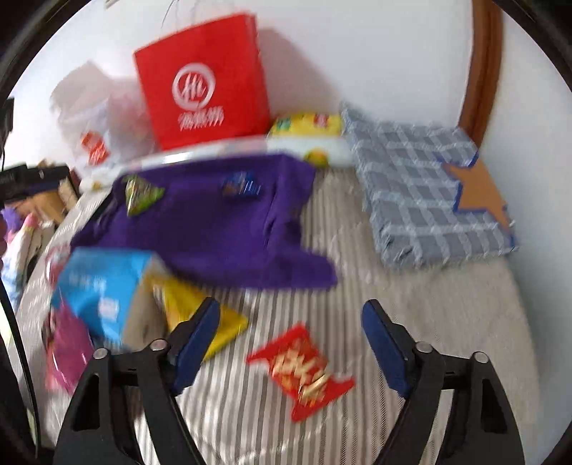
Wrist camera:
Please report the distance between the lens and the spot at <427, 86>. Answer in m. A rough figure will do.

Roughly 0.31 metres.

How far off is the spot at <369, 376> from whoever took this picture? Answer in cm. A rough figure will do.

Roughly 15 centimetres.

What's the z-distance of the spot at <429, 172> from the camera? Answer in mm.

Roughly 273 millimetres.

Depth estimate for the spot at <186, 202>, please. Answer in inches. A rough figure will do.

Roughly 12 inches.

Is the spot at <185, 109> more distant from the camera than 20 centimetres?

Yep.

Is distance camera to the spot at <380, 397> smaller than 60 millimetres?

Nope.

